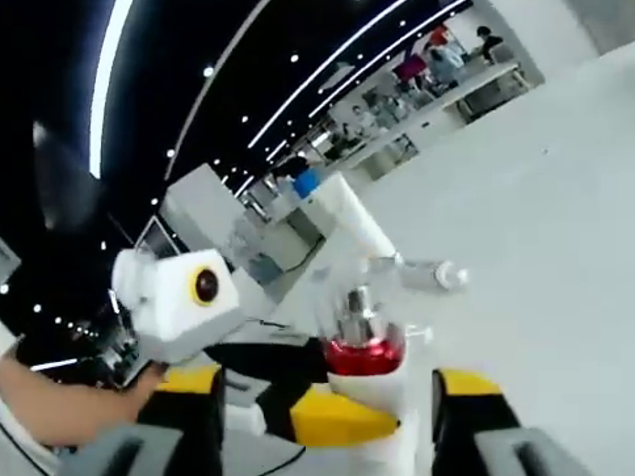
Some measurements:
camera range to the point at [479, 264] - 29.6 centimeters
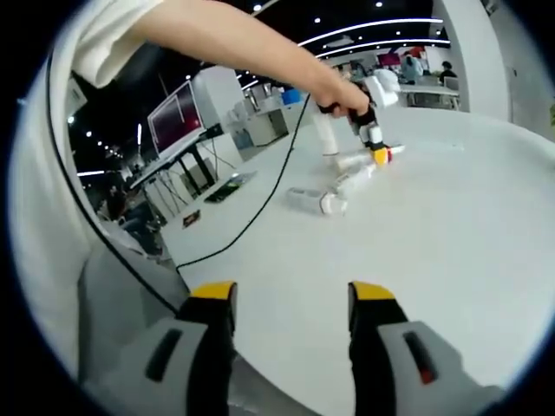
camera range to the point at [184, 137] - 65.0 centimeters
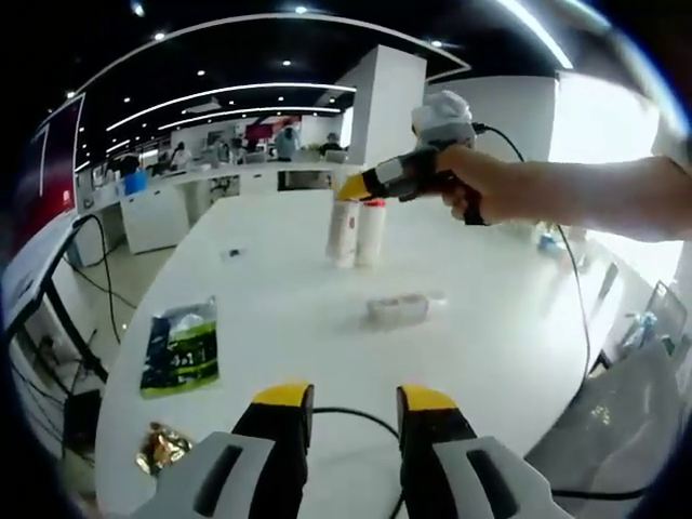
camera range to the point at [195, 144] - 369.1 centimeters
